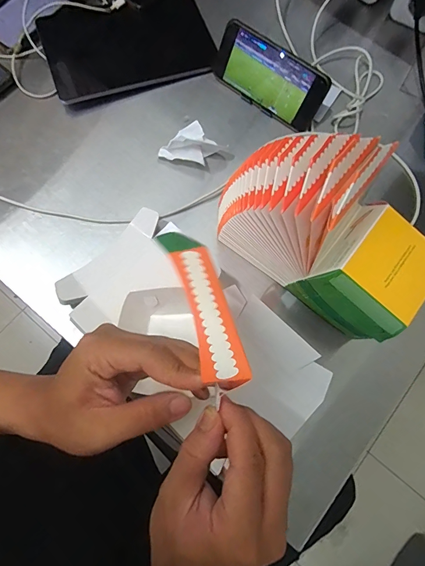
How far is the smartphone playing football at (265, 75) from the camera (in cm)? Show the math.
Edge pixels: (220, 44), (320, 108)
True span ~ 17.1 cm
Span in pixels = sqrt((320 - 220)**2 + (108 - 44)**2) = 119 px
Focal length ~ 360 px
Distance = focal length * true span / span in pixels = 360 * 17.1 / 119 = 51.7 cm
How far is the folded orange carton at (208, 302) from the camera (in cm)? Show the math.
Edge pixels: (177, 233), (230, 390)
True span ~ 12.4 cm
Span in pixels = sqrt((230 - 177)**2 + (390 - 233)**2) = 166 px
Distance = focal length * true span / span in pixels = 360 * 12.4 / 166 = 26.9 cm
